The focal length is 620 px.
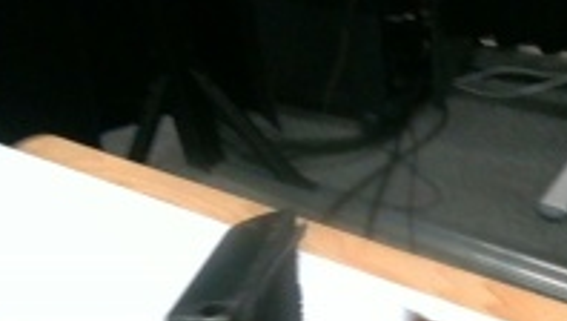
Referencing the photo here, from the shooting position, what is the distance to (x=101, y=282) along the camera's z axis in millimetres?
489

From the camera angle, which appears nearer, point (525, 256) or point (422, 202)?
point (525, 256)

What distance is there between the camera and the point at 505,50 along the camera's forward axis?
2.176 metres

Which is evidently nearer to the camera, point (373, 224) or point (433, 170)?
point (373, 224)

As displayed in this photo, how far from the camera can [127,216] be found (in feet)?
1.829

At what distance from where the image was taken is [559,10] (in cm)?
199.7

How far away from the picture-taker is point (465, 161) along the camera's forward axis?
65.57 inches

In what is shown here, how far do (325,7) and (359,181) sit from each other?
451 millimetres

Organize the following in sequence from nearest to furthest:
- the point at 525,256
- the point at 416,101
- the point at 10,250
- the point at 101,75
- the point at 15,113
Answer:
the point at 10,250 < the point at 525,256 < the point at 15,113 < the point at 101,75 < the point at 416,101

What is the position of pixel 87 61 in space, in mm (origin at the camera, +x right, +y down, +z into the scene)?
(-458, -231, 1615)

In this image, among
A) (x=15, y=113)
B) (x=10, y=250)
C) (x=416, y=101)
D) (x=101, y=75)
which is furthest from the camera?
(x=416, y=101)

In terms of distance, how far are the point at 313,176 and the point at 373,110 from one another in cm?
24.9

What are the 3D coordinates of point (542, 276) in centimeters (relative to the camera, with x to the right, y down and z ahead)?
(55.6, 24.6, 125.7)

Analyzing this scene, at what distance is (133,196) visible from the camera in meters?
0.582

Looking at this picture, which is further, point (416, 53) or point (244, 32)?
point (416, 53)

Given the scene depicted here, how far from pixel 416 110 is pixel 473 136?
216 mm

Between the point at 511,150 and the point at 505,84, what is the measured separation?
38.7 cm

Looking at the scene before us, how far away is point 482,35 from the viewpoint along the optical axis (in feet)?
7.282

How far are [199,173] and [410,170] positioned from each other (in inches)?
23.55

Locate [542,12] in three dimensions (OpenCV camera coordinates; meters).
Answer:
(0.868, -0.498, 2.038)

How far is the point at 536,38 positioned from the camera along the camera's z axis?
2.094 meters

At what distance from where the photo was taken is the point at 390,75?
175.0cm

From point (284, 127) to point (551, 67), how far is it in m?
0.928
